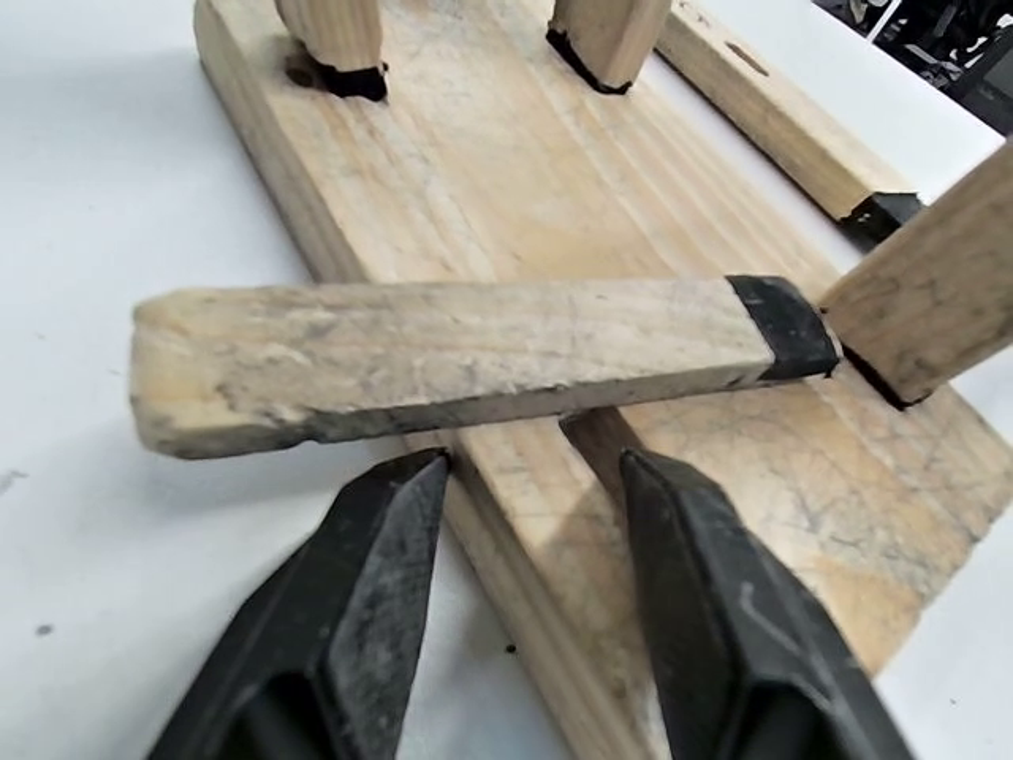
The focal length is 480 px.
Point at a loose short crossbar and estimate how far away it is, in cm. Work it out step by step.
Pixel: (459, 358)
Endpoints: (131, 376), (840, 353)
Size in the image = √((840 − 131)² + (376 − 353)²) = 709 px
Actual size ≈ 15.0 cm
Depth = focal length × actual size / size in the image = 480 × 15.0 / 709 = 10.2 cm
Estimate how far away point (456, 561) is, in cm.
10.9
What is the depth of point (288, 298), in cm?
8.7
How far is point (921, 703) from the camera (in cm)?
11.7
